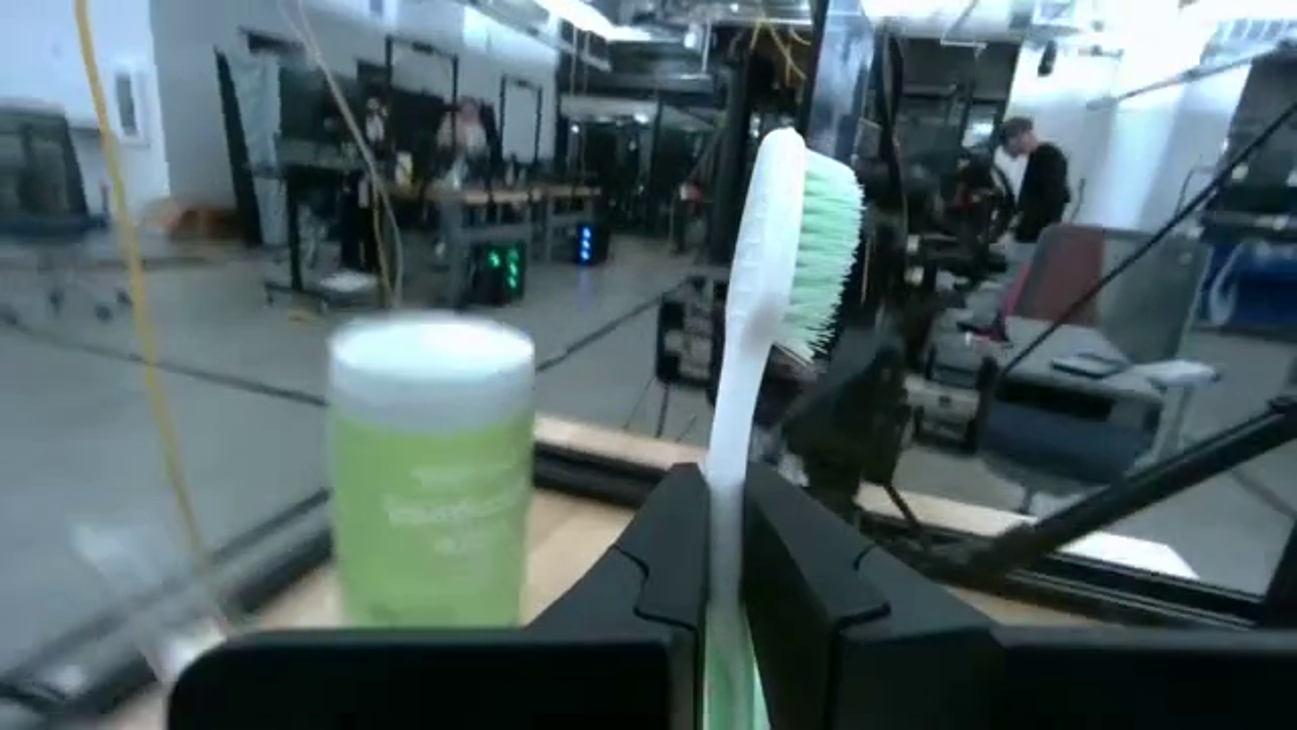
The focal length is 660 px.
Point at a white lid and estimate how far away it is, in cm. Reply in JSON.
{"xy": [432, 372], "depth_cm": 31.2}
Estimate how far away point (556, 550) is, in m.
0.545
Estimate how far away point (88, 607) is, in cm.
157.4
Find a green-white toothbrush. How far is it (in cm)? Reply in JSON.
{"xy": [779, 224], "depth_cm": 10.6}
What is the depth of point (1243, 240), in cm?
457.4
